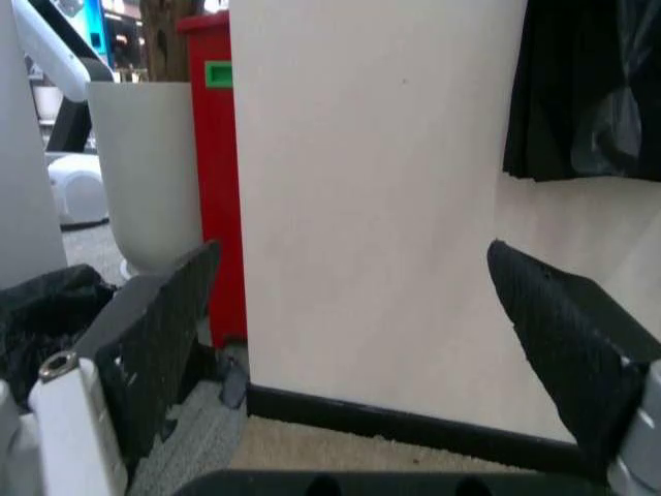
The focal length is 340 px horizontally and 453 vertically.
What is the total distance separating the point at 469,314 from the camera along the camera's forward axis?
1.819ft

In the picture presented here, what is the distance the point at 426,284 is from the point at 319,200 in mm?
206

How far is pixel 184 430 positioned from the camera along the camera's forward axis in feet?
2.162

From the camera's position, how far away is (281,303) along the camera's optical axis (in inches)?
24.63

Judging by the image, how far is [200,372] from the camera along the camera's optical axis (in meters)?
0.781

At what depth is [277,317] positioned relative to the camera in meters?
0.636

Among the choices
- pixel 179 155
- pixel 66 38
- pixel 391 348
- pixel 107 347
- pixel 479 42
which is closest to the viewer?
pixel 107 347

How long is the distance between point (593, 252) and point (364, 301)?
1.144 feet

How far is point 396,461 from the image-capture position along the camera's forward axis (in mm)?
612

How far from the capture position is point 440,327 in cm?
57.1

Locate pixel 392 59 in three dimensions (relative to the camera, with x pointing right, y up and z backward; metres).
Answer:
(0.093, 0.207, -0.483)

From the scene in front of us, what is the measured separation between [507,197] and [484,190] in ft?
0.110

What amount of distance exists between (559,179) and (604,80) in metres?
0.100

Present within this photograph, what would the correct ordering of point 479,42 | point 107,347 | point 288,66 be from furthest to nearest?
point 288,66
point 479,42
point 107,347

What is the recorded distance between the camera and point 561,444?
0.580m

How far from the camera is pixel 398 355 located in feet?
1.980

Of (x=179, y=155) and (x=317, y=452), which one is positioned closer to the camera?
(x=317, y=452)

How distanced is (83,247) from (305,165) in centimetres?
128.8

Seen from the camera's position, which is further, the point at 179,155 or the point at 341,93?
the point at 179,155

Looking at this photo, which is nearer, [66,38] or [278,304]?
[278,304]

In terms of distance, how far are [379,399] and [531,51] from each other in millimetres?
483

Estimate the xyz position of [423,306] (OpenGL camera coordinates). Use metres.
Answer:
(0.161, -0.072, -0.568)

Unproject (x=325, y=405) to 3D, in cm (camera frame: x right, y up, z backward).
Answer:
(-0.6, -23.0, -66.1)
